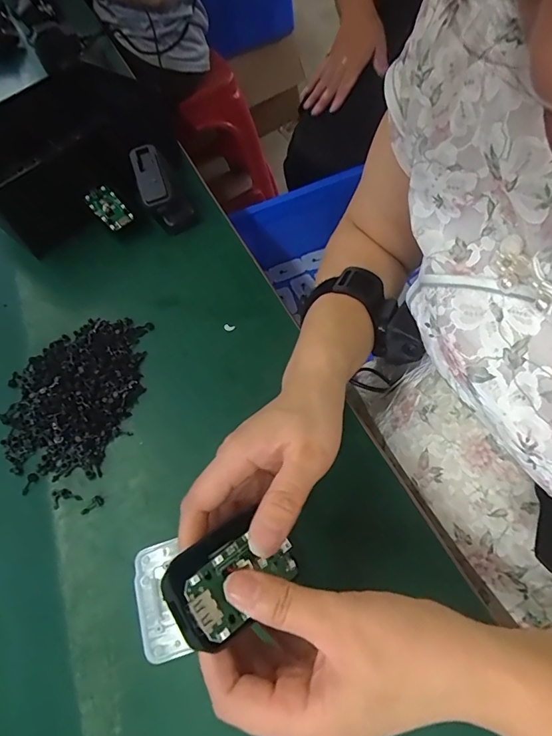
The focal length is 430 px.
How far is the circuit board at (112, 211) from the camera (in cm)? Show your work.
Endpoints: (92, 189), (124, 227)
True span: about 5.9 cm
Span in the image = sqrt((124 - 92)^2 + (227 - 189)^2) = 50 px
Distance from the camera = focal length * true span / span in the image = 430 * 5.9 / 50 = 50.7 cm
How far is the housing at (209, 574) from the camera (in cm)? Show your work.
Endpoints: (180, 633), (288, 539)
True span: about 6.8 cm
Span in the image = sqrt((288 - 180)^2 + (633 - 539)^2) = 143 px
Distance from the camera = focal length * true span / span in the image = 430 * 6.8 / 143 = 20.4 cm
